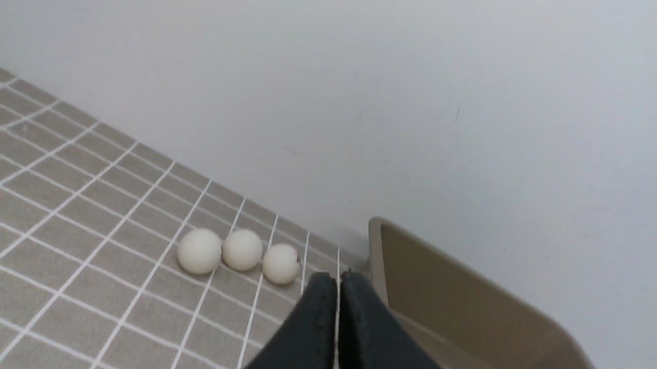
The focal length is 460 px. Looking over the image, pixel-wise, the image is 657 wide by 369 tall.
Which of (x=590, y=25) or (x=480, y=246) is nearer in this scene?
(x=590, y=25)

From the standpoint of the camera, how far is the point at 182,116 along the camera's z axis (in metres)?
0.561

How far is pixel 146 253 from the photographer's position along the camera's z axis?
0.425 meters

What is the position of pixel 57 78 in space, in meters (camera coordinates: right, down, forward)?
(-0.320, -0.131, 0.546)

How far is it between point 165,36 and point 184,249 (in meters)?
0.250

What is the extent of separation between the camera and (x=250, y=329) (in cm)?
42.3

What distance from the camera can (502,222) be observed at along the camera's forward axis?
619mm

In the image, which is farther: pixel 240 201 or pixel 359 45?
pixel 240 201

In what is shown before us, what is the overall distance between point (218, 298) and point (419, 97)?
0.319 m

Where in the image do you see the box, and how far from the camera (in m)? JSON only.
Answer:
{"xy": [461, 292], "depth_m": 0.579}

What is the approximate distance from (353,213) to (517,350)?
269mm

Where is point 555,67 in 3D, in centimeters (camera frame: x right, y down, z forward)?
(25.9, -14.1, 53.6)

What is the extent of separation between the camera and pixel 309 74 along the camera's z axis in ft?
1.766

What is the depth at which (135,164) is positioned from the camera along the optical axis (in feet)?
1.758

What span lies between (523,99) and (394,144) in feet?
0.519

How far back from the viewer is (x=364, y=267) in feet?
2.121

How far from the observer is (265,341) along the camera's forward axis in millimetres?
423

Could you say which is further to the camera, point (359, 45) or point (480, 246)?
point (480, 246)
